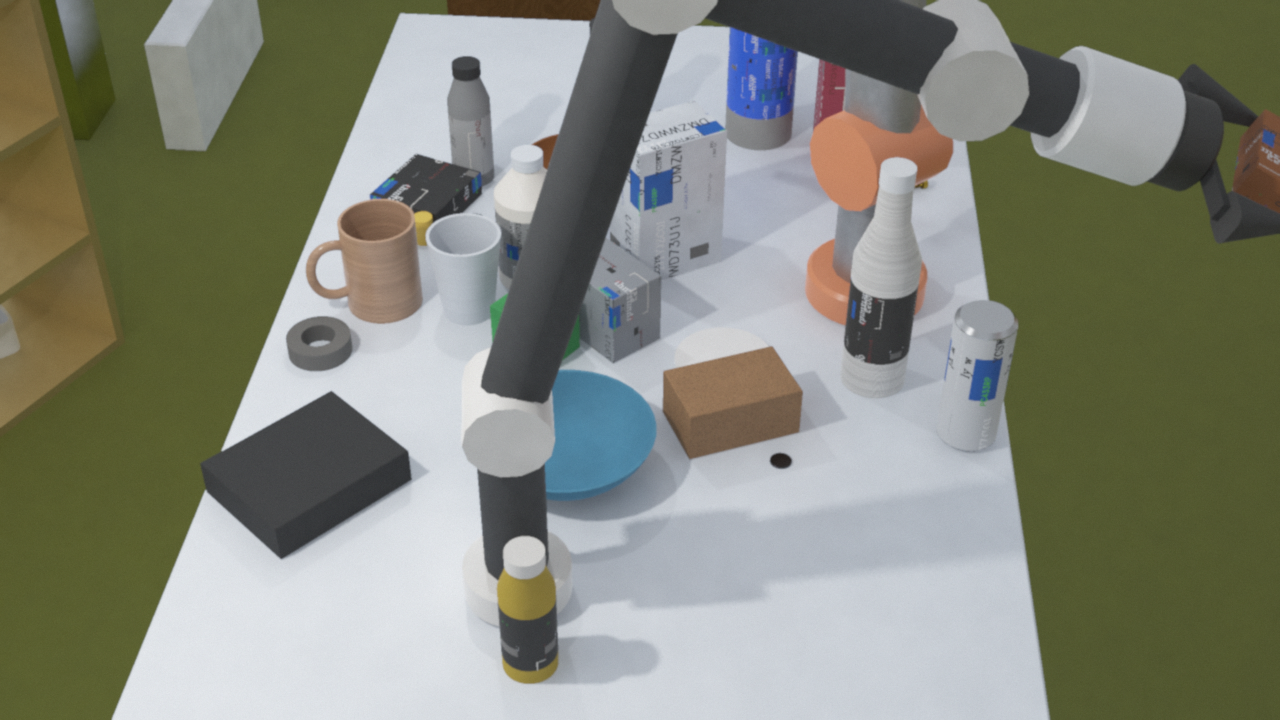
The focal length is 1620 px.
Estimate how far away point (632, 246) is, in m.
1.593
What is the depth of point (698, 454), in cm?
141.7
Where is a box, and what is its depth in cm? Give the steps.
Position in the image: (432, 187)
Endpoints: (390, 177), (473, 202)
Size in the image = √((473 - 390)² + (202 - 177)²) = 87 px
Actual size ≈ 9.2 cm
Distance from the camera = focal length · actual size / size in the image = 1620 · 9.2 / 87 = 171.3 cm
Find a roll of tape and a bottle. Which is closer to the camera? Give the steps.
Roll of tape: pixel (322, 353), depth ≈ 149.8 cm
Bottle: pixel (527, 613), depth ≈ 117.4 cm
Depths: 117.4 < 149.8
Closer: bottle
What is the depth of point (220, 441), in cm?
258.8
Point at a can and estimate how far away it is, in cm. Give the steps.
Position in the image: (976, 375)
Endpoints: (964, 450), (989, 301)
Size in the image = √((989 - 964)² + (450 - 301)²) = 151 px
Actual size ≈ 13.8 cm
Distance from the camera = focal length · actual size / size in the image = 1620 · 13.8 / 151 = 148.1 cm
